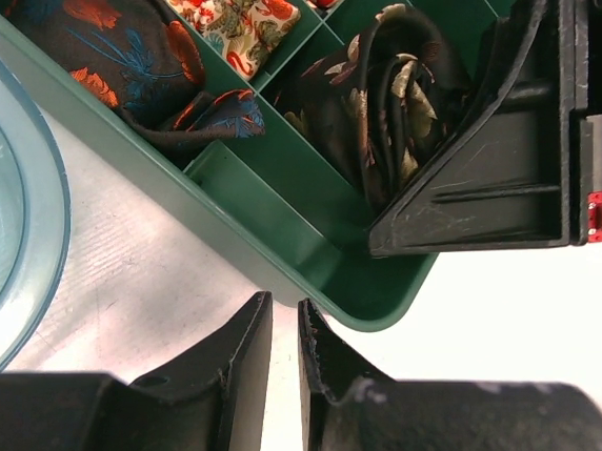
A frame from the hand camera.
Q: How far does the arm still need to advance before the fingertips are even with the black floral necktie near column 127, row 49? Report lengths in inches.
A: Roughly 3.7 in.
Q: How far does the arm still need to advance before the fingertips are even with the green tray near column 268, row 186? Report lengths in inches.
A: Roughly 4.7 in.
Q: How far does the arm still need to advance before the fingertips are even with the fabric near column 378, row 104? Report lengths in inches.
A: Roughly 3.4 in.
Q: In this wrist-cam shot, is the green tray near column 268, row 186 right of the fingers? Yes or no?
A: No.
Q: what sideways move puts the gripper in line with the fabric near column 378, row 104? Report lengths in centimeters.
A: 3.9 cm right.
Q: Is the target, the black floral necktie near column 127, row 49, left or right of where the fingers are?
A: Left.
